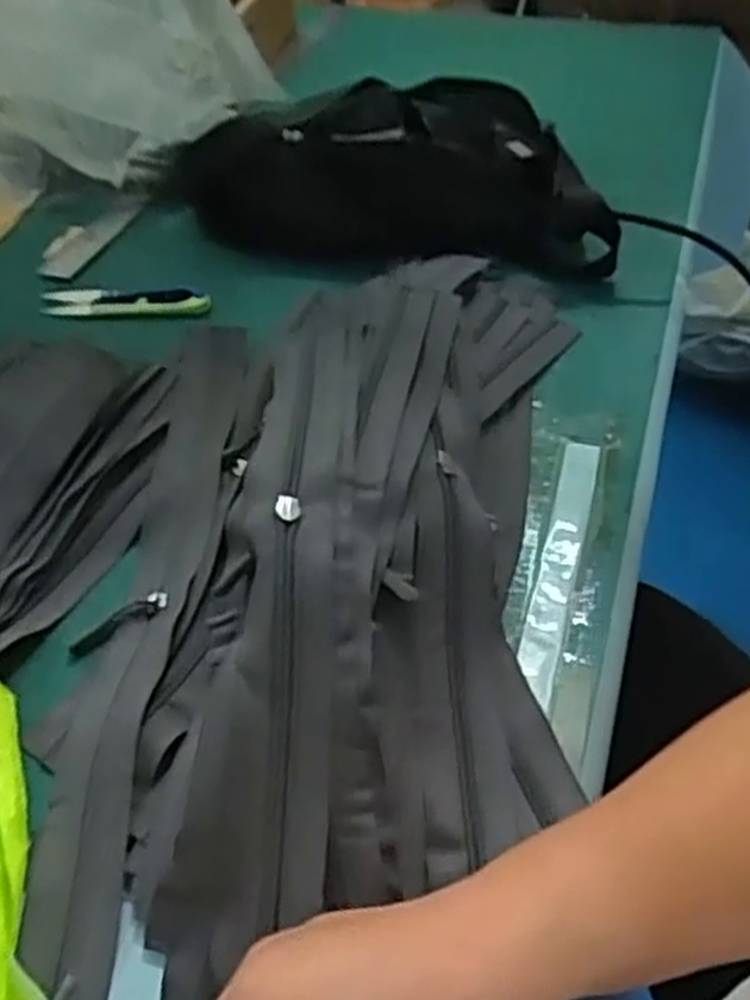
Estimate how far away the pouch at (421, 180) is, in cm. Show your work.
Edge pixels: (165, 180), (617, 214)
True size ≈ 33.2 cm
Size in pixels = sqrt((617 - 165)^2 + (214 - 180)^2) = 453 px
Focal length ≈ 930 px
Depth = focal length * true size / size in pixels = 930 * 33.2 / 453 = 68.2 cm
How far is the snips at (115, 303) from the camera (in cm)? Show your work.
Edge pixels: (43, 304), (211, 301)
True size ≈ 11.6 cm
Size in pixels = sqrt((211 - 43)^2 + (304 - 301)^2) = 168 px
Depth = focal length * true size / size in pixels = 930 * 11.6 / 168 = 64.2 cm
